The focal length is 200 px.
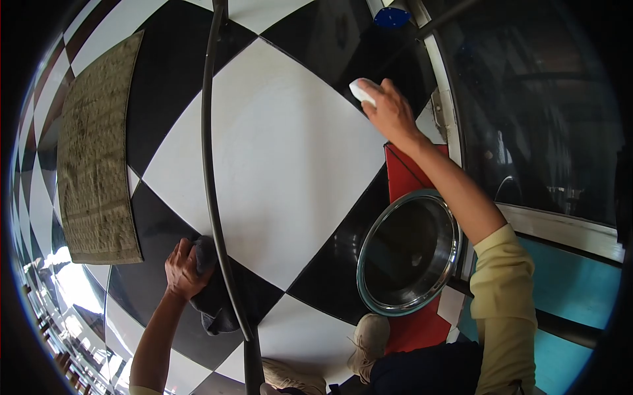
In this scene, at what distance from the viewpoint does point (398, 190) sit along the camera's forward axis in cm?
43.2

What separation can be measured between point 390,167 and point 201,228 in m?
0.417

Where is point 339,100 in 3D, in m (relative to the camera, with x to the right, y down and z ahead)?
(0.041, -0.198, 0.380)

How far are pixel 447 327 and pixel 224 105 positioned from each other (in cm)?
99.6

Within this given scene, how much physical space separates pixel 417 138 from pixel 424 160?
0.130 ft

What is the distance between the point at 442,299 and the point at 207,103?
79.4cm

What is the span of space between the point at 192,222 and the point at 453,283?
0.633 meters

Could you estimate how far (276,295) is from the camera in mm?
396

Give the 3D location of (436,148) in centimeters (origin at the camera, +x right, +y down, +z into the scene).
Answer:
(19.4, -8.2, 29.2)

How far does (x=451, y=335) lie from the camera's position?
0.584 m

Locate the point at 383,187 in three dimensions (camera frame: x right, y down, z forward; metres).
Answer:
(0.140, -0.022, 0.434)

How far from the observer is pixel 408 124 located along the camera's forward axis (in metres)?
0.297

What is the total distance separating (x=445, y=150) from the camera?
0.462 metres

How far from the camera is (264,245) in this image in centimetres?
37.4

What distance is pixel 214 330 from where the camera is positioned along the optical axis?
34.6 centimetres

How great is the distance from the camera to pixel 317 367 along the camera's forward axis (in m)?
0.440

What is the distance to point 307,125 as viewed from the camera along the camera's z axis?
14.61 inches

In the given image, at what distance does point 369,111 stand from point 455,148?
0.930 feet
